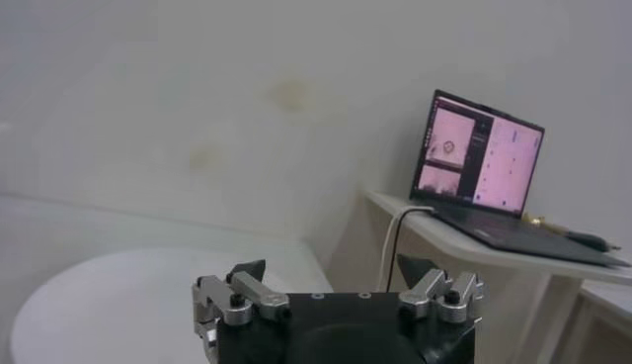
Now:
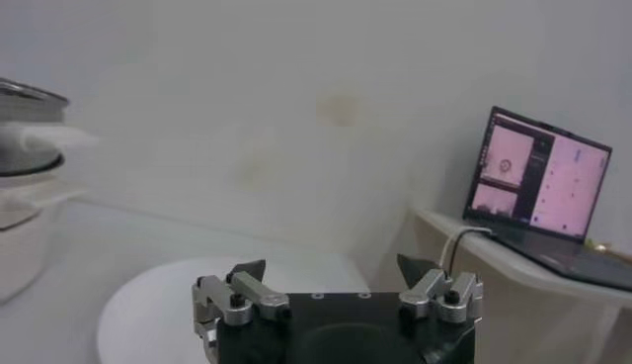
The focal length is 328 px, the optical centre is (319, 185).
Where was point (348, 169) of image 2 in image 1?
[298, 154]
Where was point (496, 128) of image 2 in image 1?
[439, 110]
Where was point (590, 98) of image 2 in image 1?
[525, 82]
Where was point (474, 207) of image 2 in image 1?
[420, 187]
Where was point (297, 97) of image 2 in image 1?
[243, 82]
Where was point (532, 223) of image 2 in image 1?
[475, 200]
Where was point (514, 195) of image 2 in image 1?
[458, 175]
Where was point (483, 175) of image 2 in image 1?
[428, 157]
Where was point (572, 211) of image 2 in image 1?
[510, 188]
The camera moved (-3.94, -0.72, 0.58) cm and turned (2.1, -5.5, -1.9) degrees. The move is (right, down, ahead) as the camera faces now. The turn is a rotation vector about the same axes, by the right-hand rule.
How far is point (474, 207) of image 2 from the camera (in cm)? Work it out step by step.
Match in image 1: (420, 187)
Lens distortion: small
With the camera's turn undone = (420, 187) rotated by (-2.1, 5.5, 1.9) degrees = (455, 203)
Disparity in x = 455 − 474 = -19 px
Pixels from centre = 455 − 319 = 136 px
Depth = (focal length × move right − pixels from centre × move ahead) / disparity = (328 × (-3.94) − 136 × 0.58) / (-19) = (-1292.32 − 78.88) / (-19) = -1371.2 / (-19) = 72.2 cm
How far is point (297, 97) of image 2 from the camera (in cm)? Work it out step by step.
Match in image 1: (243, 82)
Lens distortion: small
With the camera's turn undone = (243, 82) rotated by (-2.1, 5.5, 1.9) degrees = (279, 95)
Disparity in x = 279 − 297 = -18 px
Pixels from centre = 279 − 319 = -40 px
Depth = (focal length × move right − pixels from centre × move ahead) / disparity = (328 × (-3.94) − (-40) × 0.58) / (-18) = (-1292.32 − (-23.2)) / (-18) = -1269.12 / (-18) = 70.5 cm
